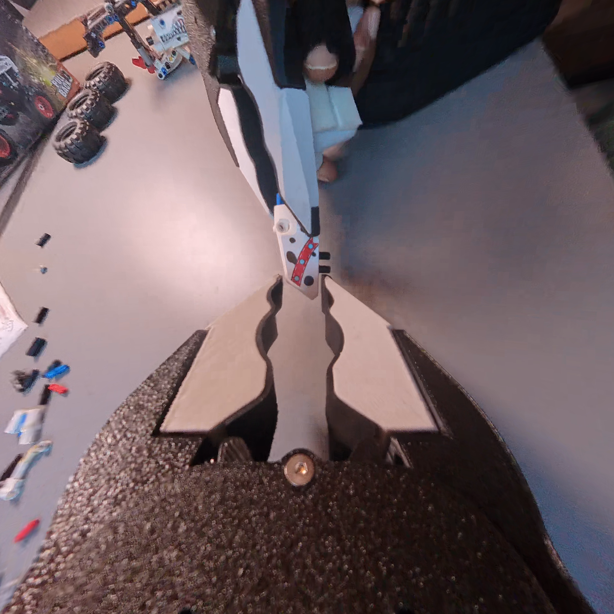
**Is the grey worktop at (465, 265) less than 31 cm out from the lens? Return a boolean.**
true

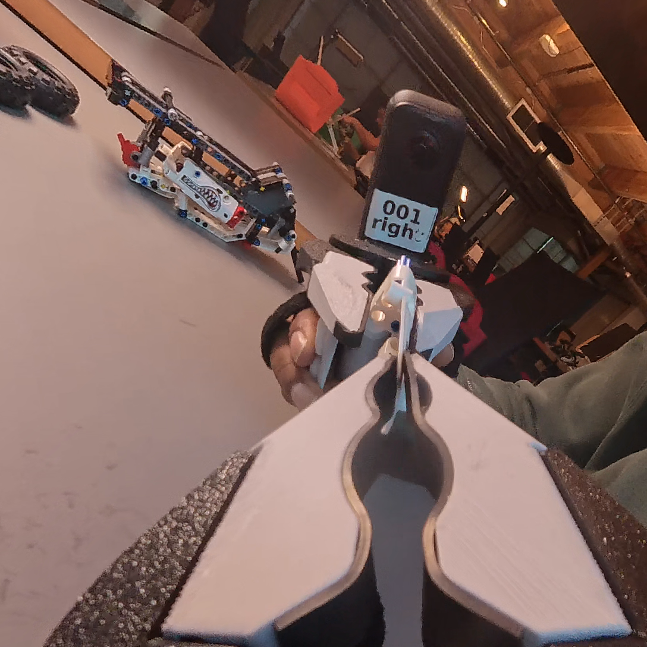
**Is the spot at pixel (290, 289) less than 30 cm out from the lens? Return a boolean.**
false

